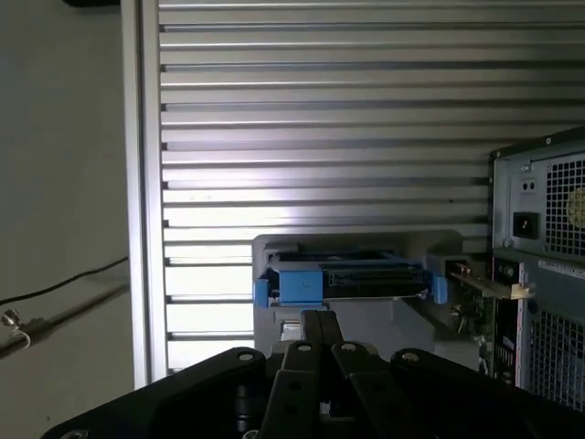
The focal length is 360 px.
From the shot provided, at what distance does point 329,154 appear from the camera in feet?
1.21

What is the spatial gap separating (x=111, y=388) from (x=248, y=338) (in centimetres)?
109.5

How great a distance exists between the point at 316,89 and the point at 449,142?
146 millimetres

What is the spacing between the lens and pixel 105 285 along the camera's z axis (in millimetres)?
1185

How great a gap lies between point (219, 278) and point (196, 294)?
0.098ft

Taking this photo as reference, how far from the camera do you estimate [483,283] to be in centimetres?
28.7

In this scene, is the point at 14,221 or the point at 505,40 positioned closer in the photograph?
the point at 505,40

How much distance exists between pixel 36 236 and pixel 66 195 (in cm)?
17.0

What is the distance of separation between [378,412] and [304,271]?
143 mm

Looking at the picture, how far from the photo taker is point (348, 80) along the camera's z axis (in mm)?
364

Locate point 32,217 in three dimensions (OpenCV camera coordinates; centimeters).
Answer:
(-85.7, -2.2, 117.4)

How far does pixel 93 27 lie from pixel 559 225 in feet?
4.51

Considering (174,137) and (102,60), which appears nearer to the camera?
(174,137)

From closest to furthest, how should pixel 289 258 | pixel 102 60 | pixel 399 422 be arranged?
pixel 399 422 < pixel 289 258 < pixel 102 60

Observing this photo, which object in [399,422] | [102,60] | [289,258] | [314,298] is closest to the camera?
[399,422]

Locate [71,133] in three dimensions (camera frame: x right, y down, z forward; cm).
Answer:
(-72.2, -29.3, 116.7)

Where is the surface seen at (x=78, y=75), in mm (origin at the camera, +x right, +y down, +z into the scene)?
(-698, -482, 1160)

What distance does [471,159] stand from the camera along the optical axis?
0.37 metres

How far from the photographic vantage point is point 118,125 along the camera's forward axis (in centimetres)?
117.0

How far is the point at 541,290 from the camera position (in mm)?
295

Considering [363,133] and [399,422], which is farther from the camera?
[363,133]

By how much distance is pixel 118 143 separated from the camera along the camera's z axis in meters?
1.17

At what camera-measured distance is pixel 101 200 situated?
1.18 metres
